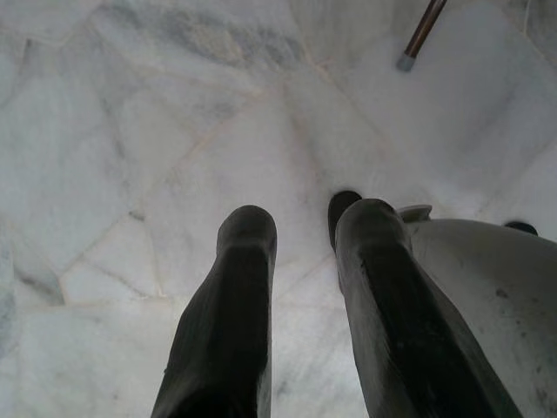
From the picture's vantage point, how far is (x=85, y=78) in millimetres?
625

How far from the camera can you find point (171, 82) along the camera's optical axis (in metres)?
0.616

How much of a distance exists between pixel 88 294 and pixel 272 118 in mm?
459

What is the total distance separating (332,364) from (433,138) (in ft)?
1.383

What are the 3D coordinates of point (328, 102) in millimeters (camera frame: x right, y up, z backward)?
(79, 176, -592)

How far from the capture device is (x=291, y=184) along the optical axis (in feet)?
1.980

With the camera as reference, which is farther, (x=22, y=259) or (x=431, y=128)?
(x=22, y=259)

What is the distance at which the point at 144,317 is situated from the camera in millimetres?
638

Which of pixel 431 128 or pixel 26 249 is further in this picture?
pixel 26 249

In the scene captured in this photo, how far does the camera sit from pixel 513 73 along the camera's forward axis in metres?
0.572

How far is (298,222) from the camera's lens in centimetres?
60.7

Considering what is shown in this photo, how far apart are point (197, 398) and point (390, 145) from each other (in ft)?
1.897

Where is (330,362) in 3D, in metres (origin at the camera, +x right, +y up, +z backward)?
(0.086, -0.270, -0.620)

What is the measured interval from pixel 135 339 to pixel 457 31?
30.10 inches

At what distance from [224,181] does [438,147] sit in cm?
36.1

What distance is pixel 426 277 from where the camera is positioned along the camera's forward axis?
0.227ft

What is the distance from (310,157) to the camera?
0.599 m

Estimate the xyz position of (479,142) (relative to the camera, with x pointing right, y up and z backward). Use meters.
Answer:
(0.326, 0.109, -0.582)

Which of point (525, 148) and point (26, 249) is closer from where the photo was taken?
point (525, 148)

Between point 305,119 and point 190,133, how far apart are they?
0.652ft

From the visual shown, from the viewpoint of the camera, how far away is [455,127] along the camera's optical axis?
58.3 centimetres
